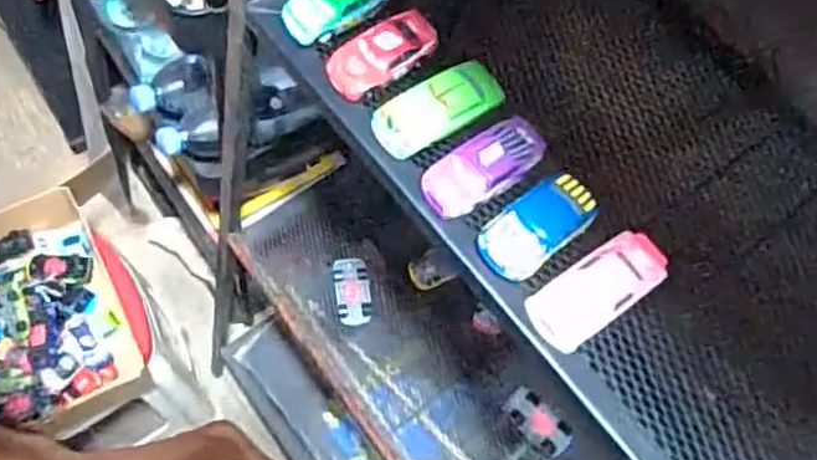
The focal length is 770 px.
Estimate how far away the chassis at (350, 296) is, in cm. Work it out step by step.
Edge pixels: (348, 257), (357, 327)
True size ≈ 7.7 cm
Size in the image = √((357 - 348)² + (327 - 257)²) = 71 px
Distance = focal length × true size / size in the image = 770 × 7.7 / 71 = 83.5 cm
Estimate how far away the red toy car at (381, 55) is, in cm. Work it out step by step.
Edge pixels: (329, 83), (432, 24)
True size ≈ 7.6 cm
Size in the image = √((432 - 329)² + (83 - 24)²) = 119 px
Distance = focal length × true size / size in the image = 770 × 7.6 / 119 = 49.2 cm
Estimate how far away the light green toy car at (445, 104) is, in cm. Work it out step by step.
Edge pixels: (377, 142), (495, 77)
True size ≈ 8.3 cm
Size in the image = √((495 - 377)² + (142 - 77)²) = 135 px
Distance = focal length × true size / size in the image = 770 × 8.3 / 135 = 47.3 cm
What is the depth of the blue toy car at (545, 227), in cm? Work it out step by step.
Edge pixels: (488, 268), (584, 184)
True size ≈ 7.4 cm
Size in the image = √((584 - 488)² + (268 - 184)²) = 128 px
Distance = focal length × true size / size in the image = 770 × 7.4 / 128 = 44.5 cm
